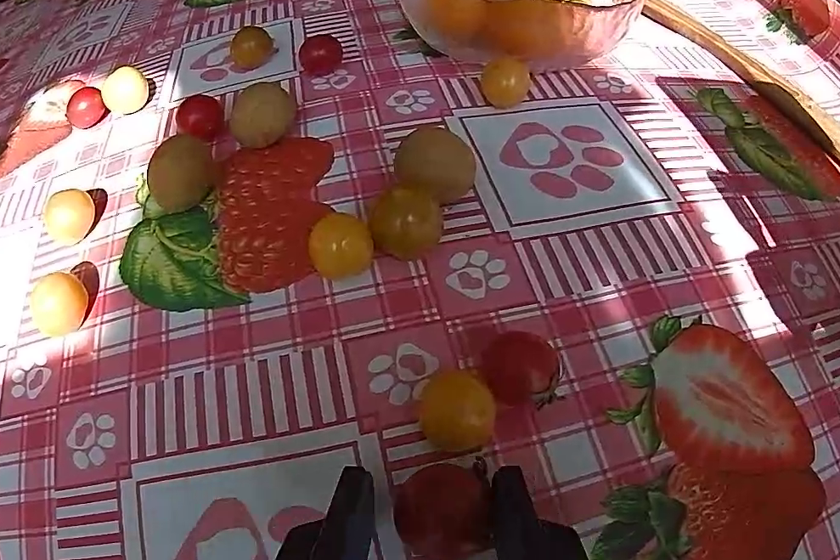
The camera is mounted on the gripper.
- Trimming the image upward from its lower edge, which of the dark red tomato at (519, 366) or the red cherry tomato at (443, 500) is the first to be trimmed off?
- the red cherry tomato
- If someone viewed this photo upside down, would the red cherry tomato at (443, 500) look higher than the dark red tomato at (519, 366) to them?
- yes
